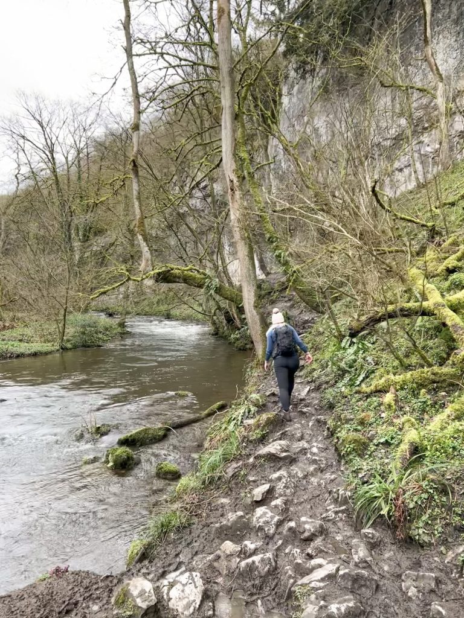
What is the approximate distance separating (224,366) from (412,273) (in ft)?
26.7

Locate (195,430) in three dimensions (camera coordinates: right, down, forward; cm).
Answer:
(-74, 244, 782)

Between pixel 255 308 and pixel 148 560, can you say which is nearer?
pixel 148 560

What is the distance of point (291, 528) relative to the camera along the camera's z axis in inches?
143

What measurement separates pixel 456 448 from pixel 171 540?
117 inches

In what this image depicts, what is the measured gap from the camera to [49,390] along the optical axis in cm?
1158

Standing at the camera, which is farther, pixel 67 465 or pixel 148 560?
pixel 67 465

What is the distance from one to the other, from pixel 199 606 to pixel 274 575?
64cm

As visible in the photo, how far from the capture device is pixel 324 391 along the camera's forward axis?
663 centimetres

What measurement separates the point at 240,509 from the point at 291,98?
2427cm

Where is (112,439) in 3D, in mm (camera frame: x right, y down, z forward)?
(-2365, 2568, 7664)

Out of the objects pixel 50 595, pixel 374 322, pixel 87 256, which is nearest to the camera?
pixel 50 595

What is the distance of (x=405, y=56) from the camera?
637 inches

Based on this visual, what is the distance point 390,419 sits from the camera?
4.52 metres

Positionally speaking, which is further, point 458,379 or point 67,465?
point 67,465

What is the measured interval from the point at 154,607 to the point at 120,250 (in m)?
22.4

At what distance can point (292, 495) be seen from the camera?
4.16m

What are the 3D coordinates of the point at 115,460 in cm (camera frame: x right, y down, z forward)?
(-191, 249, 637)

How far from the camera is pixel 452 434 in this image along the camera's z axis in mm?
3721

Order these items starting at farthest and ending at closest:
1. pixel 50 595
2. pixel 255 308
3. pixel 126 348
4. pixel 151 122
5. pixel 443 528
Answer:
pixel 126 348 > pixel 151 122 > pixel 255 308 > pixel 50 595 > pixel 443 528

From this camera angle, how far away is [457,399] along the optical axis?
4.28m

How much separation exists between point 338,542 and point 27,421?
8.03 metres

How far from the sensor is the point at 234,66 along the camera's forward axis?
9211mm
